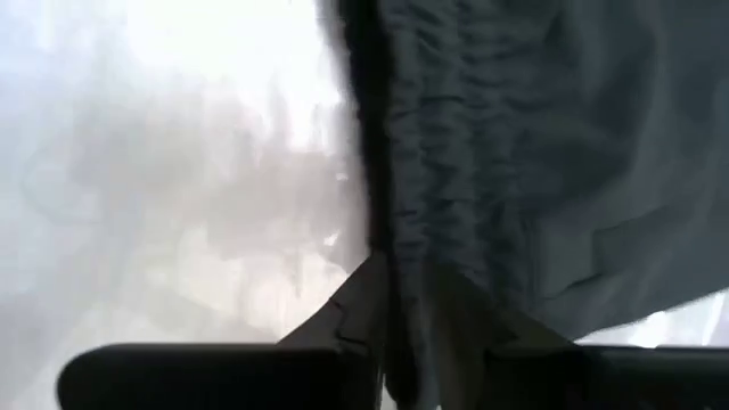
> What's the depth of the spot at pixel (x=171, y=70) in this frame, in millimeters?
107mm
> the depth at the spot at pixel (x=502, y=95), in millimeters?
149mm
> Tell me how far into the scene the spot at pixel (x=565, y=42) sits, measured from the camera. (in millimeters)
153mm
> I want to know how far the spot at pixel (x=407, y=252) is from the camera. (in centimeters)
14cm
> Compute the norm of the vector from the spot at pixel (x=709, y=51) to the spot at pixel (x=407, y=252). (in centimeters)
19cm
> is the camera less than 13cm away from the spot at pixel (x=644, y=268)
No
